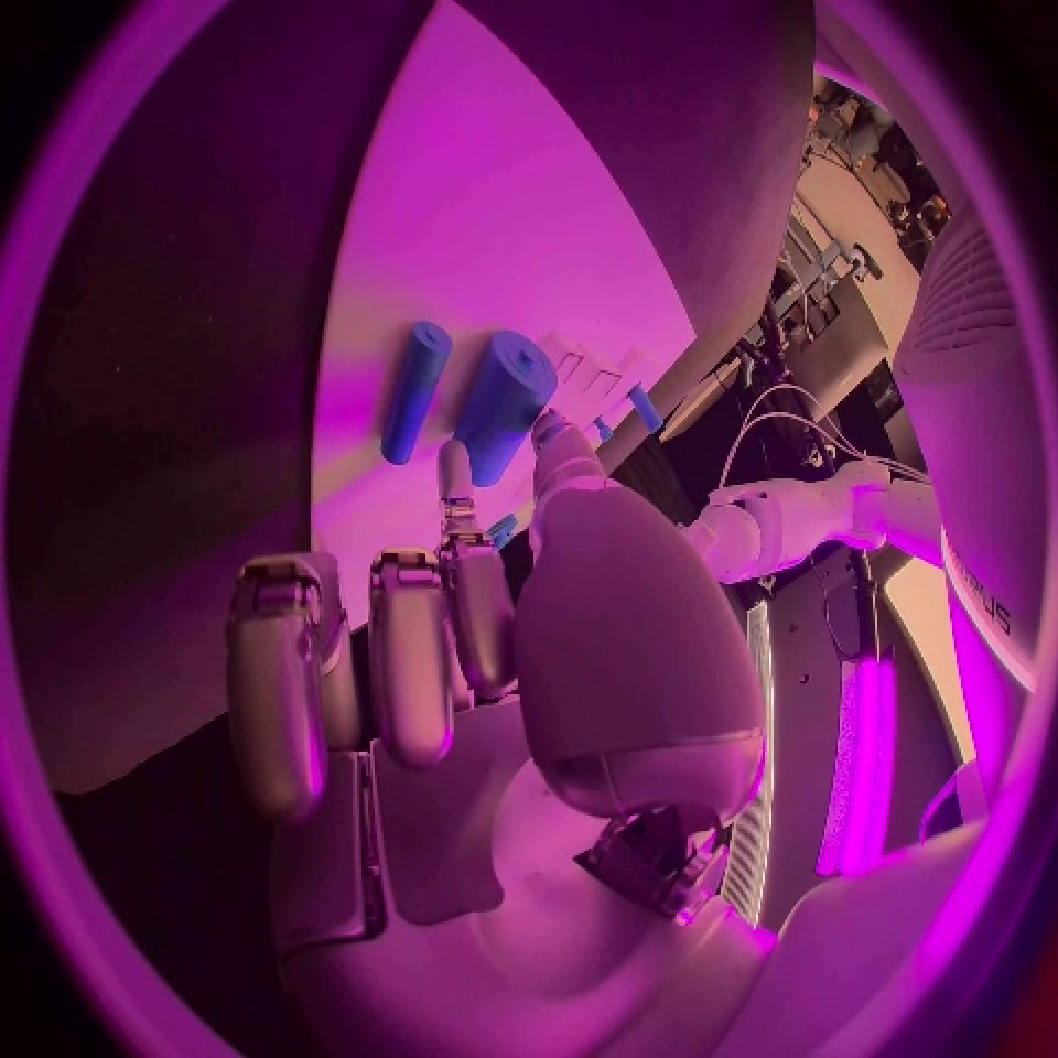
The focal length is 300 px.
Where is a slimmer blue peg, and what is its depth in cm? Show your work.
Position in the image: (413, 391)
Edges: (386, 459), (436, 327)
Size in the image = sqrt((436 - 386)^2 + (459 - 327)^2) = 141 px
Real size: about 4.8 cm
Depth = focal length * real size / size in the image = 300 * 4.8 / 141 = 10.2 cm
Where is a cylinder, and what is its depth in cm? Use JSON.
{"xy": [503, 404], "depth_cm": 12.2}
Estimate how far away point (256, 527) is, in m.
0.10
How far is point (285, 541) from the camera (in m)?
0.13
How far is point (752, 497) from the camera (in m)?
0.34
